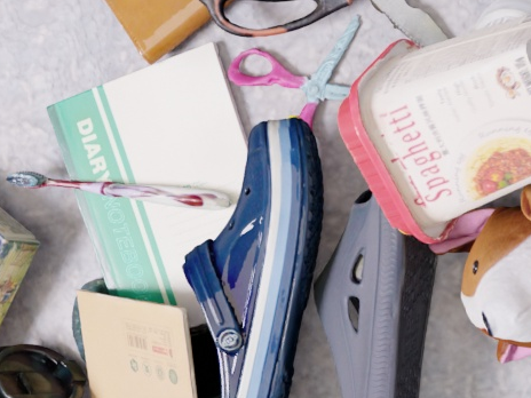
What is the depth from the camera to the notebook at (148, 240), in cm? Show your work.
Opposite edges: (117, 78), (200, 322)
True size across the line of sight ≈ 20.6 cm
Size in pixels = √((200 - 117)² + (322 - 78)²) = 258 px
Focal length ≈ 1050 px
Depth = focal length · true size / size in pixels = 1050 · 20.6 / 258 = 83.8 cm
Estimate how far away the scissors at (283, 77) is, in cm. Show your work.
Opposite edges: (226, 71), (359, 29)
True size across the line of sight ≈ 10.6 cm
Size in pixels = √((359 - 226)² + (71 - 29)²) = 139 px
Depth = focal length · true size / size in pixels = 1050 · 10.6 / 139 = 80.1 cm
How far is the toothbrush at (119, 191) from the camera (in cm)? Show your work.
Opposite edges: (6, 179), (232, 201)
True size across the line of sight ≈ 17.9 cm
Size in pixels = √((232 - 6)² + (201 - 179)²) = 227 px
Depth = focal length · true size / size in pixels = 1050 · 17.9 / 227 = 82.8 cm
